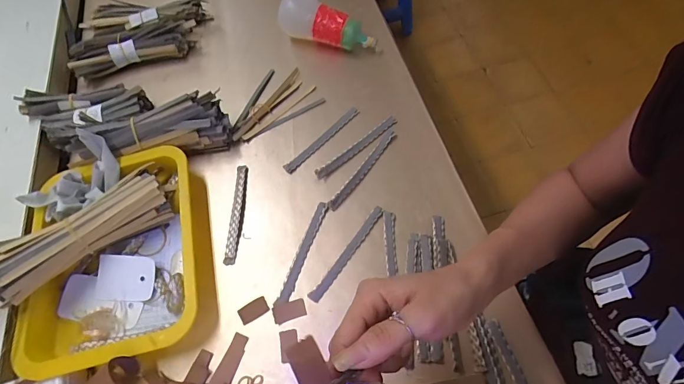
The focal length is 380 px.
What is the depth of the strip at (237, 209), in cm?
49.1
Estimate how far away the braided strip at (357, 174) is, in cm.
50.6
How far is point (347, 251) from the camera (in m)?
0.451
